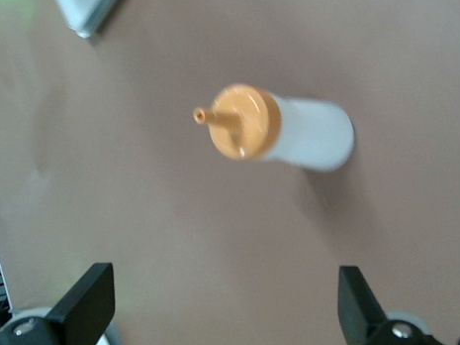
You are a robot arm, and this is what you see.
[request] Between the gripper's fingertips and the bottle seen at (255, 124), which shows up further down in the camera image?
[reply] The gripper's fingertips.
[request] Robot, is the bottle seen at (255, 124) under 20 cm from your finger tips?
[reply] Yes.
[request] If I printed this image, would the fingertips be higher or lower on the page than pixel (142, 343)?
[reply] Higher.
